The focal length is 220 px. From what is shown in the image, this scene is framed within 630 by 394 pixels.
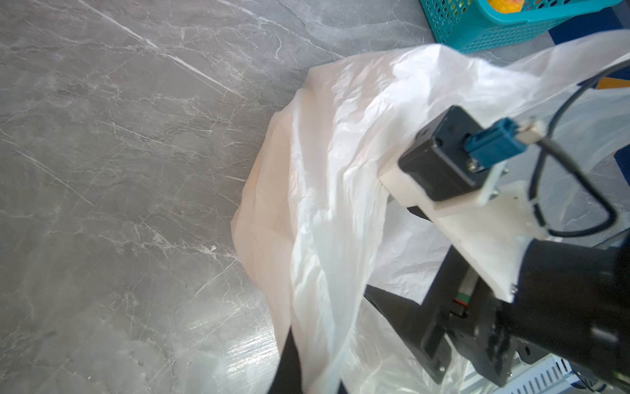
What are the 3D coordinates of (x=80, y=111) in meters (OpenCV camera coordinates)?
(-0.304, -0.103, 0.295)

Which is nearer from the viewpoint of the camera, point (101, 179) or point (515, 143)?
point (515, 143)

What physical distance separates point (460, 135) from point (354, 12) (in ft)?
1.28

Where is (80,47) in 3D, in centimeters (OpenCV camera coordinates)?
(-32.1, -19.2, 31.0)

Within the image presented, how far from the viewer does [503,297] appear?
11.7cm

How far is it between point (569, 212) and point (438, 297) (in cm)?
41.7

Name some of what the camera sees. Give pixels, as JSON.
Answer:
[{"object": "plastic bag", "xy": [341, 171]}]

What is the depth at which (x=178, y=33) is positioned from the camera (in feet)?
1.10

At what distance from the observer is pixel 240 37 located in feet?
1.14

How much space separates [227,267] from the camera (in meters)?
0.28

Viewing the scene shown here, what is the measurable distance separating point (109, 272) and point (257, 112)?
0.27m

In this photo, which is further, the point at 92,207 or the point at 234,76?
the point at 234,76

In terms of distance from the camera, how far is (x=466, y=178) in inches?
3.85

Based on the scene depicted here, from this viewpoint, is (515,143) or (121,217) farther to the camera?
(121,217)

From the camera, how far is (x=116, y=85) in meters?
0.31

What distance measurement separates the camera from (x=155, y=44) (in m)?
0.33

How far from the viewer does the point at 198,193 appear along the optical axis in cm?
29.6

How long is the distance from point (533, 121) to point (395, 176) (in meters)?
0.06
